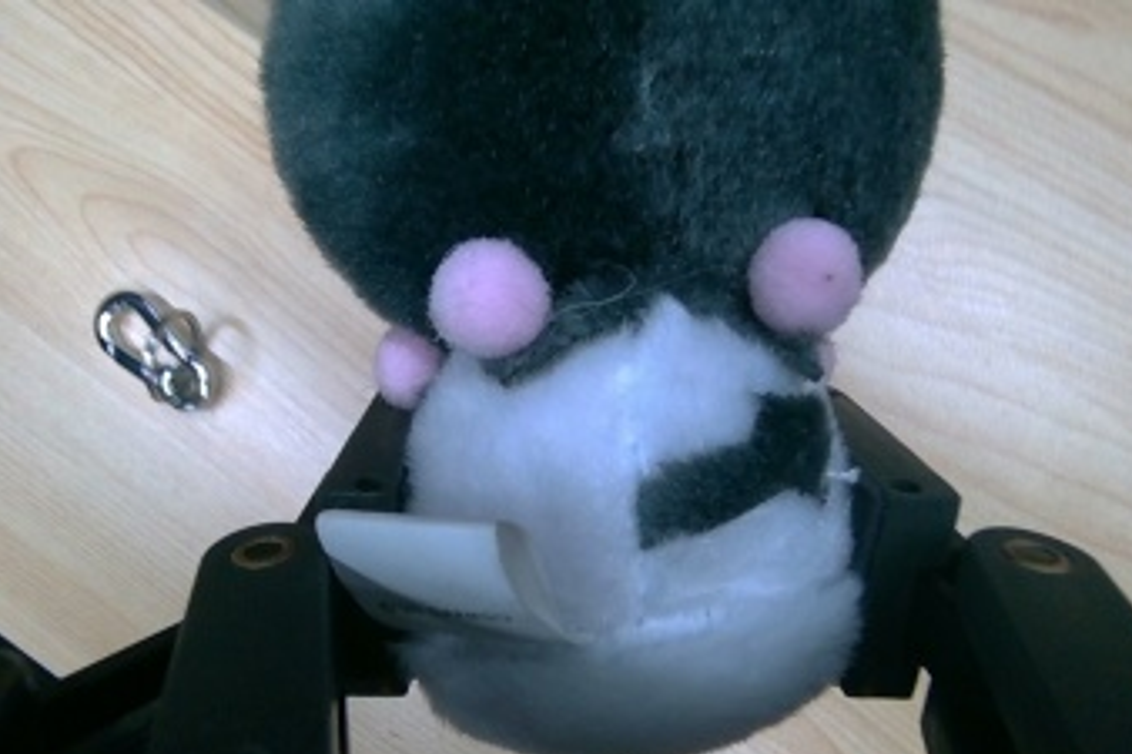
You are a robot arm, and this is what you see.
For the carabiner, the width is 1.0 inches.
The actual length of the carabiner is close to 1.9 inches.
